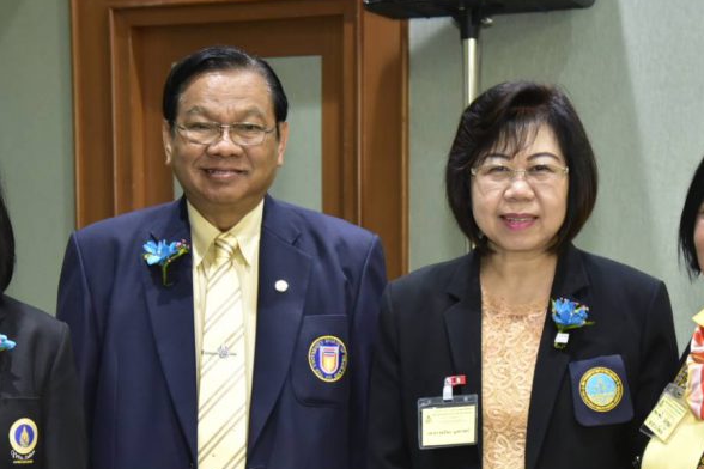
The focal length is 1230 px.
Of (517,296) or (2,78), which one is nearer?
(517,296)

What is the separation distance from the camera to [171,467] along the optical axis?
2.19m

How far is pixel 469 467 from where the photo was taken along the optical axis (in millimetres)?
2032

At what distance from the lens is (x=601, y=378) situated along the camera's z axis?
79.0 inches

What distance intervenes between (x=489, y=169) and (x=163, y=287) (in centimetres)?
64

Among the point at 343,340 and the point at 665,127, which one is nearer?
the point at 343,340

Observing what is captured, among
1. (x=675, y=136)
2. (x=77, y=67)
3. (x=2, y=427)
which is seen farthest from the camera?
(x=77, y=67)

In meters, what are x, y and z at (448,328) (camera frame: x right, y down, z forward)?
(0.16, 0.16, 2.10)

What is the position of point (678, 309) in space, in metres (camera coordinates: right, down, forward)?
(0.92, 0.21, 3.47)

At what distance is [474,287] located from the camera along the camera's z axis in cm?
214

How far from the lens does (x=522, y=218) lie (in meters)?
2.05

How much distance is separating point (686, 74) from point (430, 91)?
74 cm

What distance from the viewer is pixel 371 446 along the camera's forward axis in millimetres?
2137

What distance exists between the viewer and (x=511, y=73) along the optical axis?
3.63m

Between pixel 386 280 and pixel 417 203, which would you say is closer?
pixel 386 280

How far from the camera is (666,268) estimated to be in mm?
3478

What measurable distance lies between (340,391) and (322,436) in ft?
0.30

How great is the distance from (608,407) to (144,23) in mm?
2619

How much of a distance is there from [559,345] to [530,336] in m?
0.06

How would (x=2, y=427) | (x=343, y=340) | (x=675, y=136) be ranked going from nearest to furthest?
(x=2, y=427) < (x=343, y=340) < (x=675, y=136)

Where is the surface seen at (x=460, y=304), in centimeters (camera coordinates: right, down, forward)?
(19, 12, 212)

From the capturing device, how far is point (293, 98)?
4017 millimetres

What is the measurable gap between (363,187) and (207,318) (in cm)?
162
